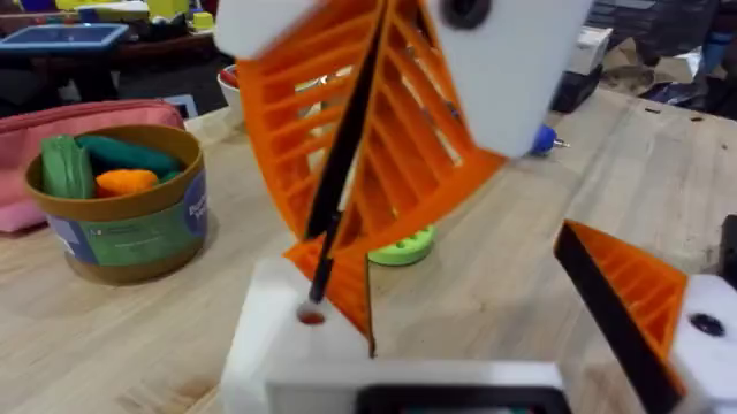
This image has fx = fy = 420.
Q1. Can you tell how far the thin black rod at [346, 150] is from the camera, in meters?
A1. 0.139

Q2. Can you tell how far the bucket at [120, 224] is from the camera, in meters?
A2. 0.334

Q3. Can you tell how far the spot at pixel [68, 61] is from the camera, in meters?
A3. 1.209

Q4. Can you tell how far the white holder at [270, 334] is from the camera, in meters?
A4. 0.097

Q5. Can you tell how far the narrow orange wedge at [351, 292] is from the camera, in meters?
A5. 0.127

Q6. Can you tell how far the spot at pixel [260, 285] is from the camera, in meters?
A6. 0.111

